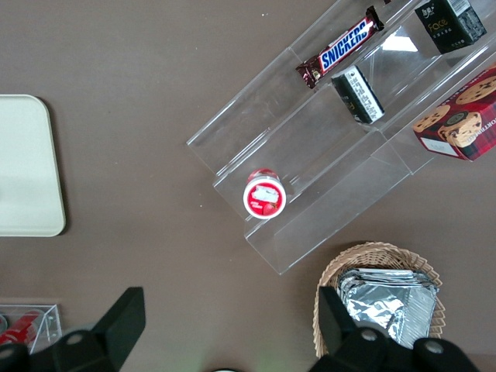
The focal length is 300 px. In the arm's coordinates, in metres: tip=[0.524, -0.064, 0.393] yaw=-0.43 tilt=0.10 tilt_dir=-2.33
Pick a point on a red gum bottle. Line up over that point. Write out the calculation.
Red gum bottle: pixel (265, 194)
Where the gripper would land: (250, 188)
Gap right in the image ≈ 0.019 m
Gap up in the image ≈ -0.008 m
Image right, in the arm's axes = (cos(yaw), sin(yaw)) = (cos(-0.43), sin(-0.43)) = (0.909, -0.417)
Image up, in the arm's axes = (-sin(yaw), cos(yaw)) = (0.417, 0.909)
Move = gap right × image right + gap up × image up = 0.019 × (0.909, -0.417) + (-0.008) × (0.417, 0.909) = (0.014, -0.015) m
Target = tip + move = (0.524, -0.064) + (0.014, -0.015) = (0.538, -0.079) m
Length of the move = √(0.014² + (-0.015)²) = 0.021 m
Lined up already (within 0.02 m)? 0.021 ≥ 0.02, so no
